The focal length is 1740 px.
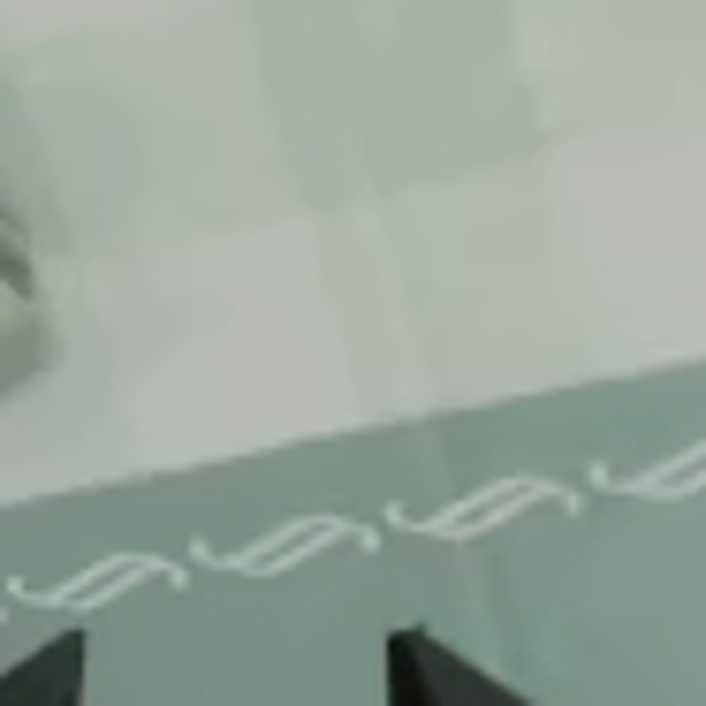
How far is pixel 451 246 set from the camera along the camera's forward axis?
30.2cm

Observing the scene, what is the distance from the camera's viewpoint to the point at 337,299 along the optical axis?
1.002 ft

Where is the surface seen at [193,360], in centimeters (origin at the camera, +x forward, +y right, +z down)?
(31.1, -2.9, 0.1)

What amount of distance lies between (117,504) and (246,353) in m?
0.039

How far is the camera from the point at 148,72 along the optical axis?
0.293 metres

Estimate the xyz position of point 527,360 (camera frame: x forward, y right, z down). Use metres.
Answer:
(0.309, 0.030, 0.001)

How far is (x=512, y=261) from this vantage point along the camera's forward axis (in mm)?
303

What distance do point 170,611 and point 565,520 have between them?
7.6cm

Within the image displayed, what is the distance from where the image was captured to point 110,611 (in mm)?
330

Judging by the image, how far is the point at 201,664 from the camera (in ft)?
1.090

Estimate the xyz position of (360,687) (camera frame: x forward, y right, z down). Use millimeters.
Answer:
(334, 1, 64)

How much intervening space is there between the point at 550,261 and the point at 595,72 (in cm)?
3.3

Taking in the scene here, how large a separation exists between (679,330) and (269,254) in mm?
72

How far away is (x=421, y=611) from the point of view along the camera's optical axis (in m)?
0.328

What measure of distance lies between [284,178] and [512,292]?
4.4 cm

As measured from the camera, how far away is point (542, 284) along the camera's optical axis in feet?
0.997

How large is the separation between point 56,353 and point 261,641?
6.8 centimetres

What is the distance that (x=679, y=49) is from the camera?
29.2 centimetres
